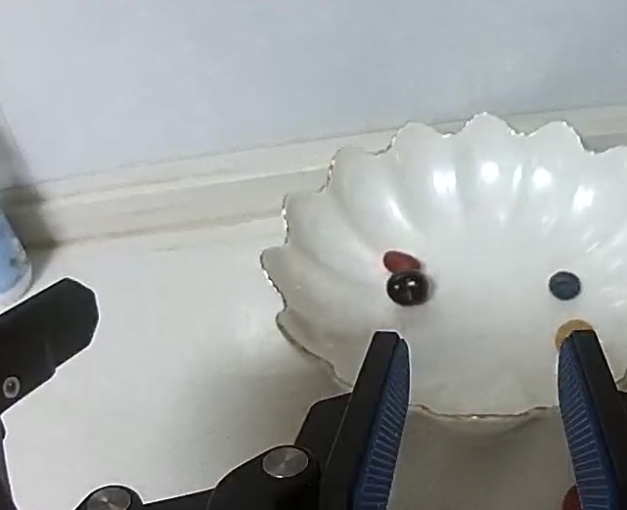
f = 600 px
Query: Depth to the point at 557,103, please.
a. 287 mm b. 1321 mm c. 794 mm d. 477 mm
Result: d. 477 mm
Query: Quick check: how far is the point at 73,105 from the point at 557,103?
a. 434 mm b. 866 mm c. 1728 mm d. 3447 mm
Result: a. 434 mm
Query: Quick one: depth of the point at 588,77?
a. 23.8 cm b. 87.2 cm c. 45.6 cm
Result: c. 45.6 cm
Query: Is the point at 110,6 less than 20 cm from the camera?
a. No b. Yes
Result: a. No
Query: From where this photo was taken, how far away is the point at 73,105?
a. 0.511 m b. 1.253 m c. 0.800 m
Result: a. 0.511 m
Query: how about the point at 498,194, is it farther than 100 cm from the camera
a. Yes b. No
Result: b. No
